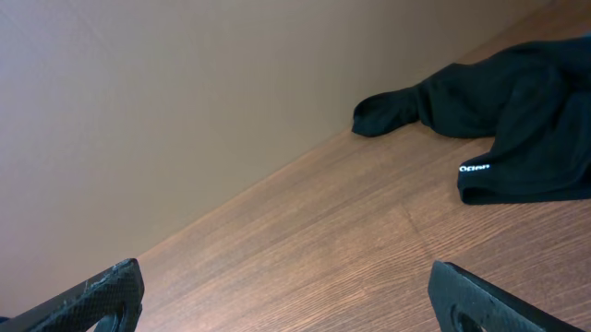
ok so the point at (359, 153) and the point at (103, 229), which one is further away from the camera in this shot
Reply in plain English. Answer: Of the point at (359, 153) and the point at (103, 229), the more remote from the camera is the point at (103, 229).
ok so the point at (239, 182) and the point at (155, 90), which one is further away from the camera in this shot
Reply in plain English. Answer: Of the point at (239, 182) and the point at (155, 90), the more remote from the camera is the point at (239, 182).
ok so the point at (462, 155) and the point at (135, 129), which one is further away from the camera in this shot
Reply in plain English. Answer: Of the point at (462, 155) and the point at (135, 129), the more remote from the camera is the point at (135, 129).
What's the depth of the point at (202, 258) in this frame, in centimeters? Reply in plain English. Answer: The depth of the point at (202, 258) is 53.4 cm.
